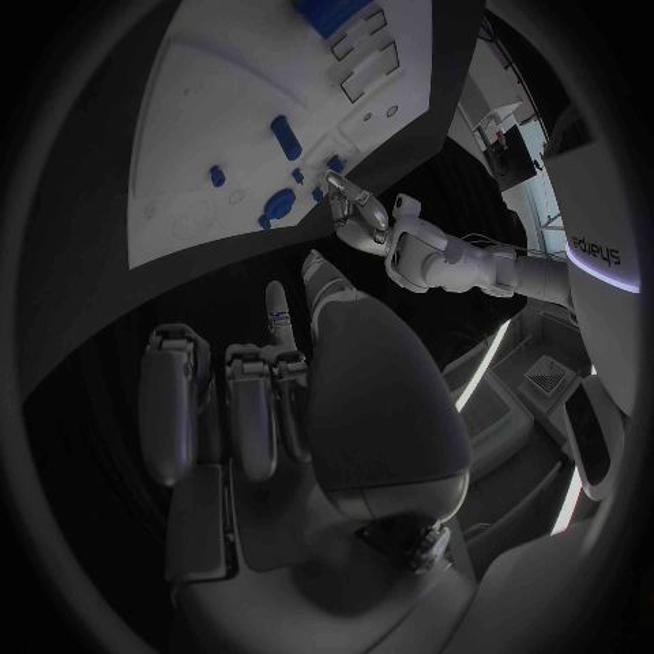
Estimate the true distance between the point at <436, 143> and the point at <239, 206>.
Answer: 62.0 centimetres
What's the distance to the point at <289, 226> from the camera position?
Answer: 47.0 centimetres
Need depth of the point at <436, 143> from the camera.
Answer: 41.1 centimetres
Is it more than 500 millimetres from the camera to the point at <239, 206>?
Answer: No
